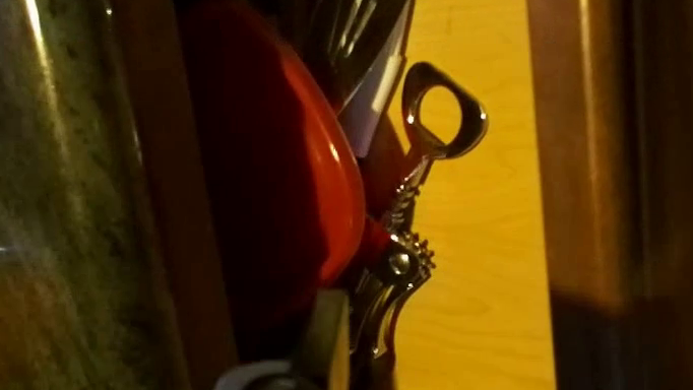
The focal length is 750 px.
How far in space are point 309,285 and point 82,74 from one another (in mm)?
116

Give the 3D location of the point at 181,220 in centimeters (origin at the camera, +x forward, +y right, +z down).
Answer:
(29.9, -6.4, 1.1)

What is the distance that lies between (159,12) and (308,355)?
20.2cm

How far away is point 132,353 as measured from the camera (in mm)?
294

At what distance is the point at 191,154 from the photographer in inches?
12.00

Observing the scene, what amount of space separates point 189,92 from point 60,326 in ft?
0.366

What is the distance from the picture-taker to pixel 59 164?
0.936 feet

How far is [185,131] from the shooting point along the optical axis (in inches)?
11.91

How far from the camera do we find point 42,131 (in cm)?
28.6

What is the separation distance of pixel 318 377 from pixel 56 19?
7.92 inches

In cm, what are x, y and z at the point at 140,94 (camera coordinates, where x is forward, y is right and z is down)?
(28.8, -7.6, -3.7)

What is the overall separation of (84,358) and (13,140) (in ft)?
0.298

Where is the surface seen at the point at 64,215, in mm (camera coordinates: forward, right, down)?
(290, -106, 8)

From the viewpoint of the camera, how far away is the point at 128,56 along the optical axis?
0.936 ft

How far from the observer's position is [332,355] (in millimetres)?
130

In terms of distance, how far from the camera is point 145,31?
11.41 inches

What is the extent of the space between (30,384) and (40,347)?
0.038m

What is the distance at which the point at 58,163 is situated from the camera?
0.285m
